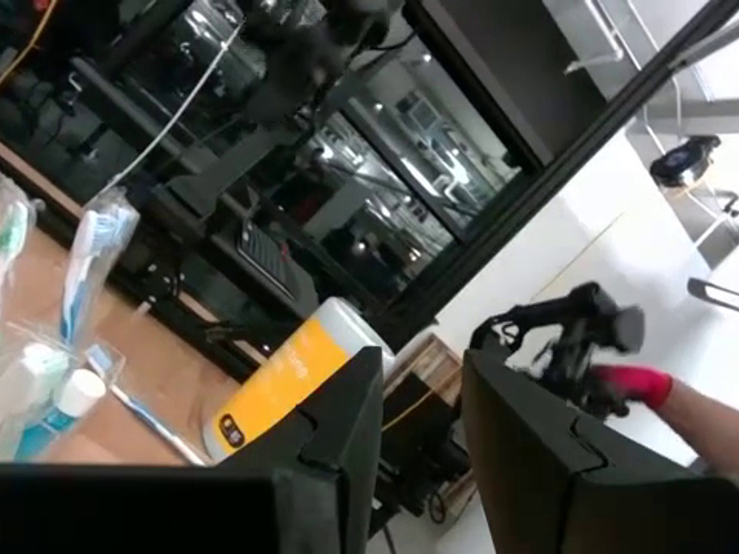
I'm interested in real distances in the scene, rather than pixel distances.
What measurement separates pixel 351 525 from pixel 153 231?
70.8 cm

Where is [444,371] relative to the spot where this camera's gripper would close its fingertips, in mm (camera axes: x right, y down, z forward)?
(543, 684, 3588)

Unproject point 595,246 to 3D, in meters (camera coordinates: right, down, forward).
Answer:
(1.540, -0.205, 3.384)

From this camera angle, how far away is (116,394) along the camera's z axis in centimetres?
49.1

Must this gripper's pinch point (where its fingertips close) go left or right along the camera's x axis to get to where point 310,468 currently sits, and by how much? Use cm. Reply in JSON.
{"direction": "left", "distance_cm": 1.8}

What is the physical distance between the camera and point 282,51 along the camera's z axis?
560mm

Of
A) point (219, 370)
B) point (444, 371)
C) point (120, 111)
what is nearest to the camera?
point (219, 370)

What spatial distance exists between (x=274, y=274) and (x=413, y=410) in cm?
274.1

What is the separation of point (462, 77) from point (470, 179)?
0.73 meters

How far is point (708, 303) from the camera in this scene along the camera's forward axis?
10.993 feet

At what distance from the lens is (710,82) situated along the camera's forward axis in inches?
113.64

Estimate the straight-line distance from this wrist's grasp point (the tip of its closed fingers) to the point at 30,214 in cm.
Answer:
26.4

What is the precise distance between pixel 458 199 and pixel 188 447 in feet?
11.27

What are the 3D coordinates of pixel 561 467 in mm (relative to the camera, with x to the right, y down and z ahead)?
(23, 23, 60)

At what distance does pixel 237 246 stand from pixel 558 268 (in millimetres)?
2770

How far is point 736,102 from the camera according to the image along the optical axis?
2813mm

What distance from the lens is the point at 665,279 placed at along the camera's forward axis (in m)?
3.38

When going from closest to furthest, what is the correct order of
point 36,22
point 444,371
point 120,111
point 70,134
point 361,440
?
point 361,440 → point 120,111 → point 36,22 → point 70,134 → point 444,371

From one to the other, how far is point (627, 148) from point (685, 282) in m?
1.00

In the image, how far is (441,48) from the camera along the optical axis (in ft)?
11.61

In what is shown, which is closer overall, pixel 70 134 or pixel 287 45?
pixel 287 45

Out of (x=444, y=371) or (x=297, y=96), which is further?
(x=444, y=371)

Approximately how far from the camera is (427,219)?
147.79 inches

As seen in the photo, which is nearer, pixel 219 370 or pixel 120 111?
pixel 219 370

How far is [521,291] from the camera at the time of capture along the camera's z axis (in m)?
3.44

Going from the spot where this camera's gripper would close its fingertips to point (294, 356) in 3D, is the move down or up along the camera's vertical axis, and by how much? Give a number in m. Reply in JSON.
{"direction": "down", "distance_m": 0.066}

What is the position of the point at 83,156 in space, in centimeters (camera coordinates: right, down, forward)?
(-173.5, -73.3, 302.7)
